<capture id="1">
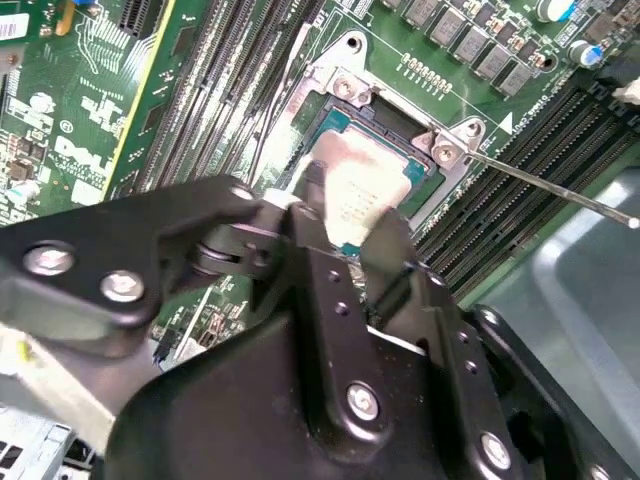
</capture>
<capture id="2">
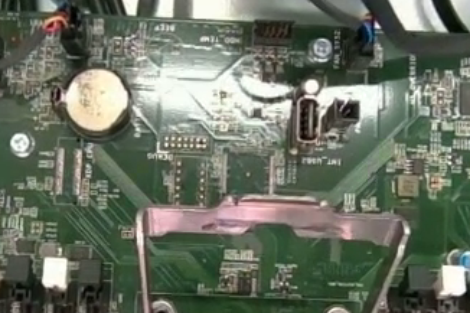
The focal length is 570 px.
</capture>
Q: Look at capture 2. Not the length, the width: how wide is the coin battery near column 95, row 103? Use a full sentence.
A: To grasp the coin battery near column 95, row 103, the gripper must open about 2.1 cm.
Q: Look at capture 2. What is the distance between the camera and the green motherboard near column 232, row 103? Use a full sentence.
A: The picture puts the green motherboard near column 232, row 103 at a depth of 18.4 cm.
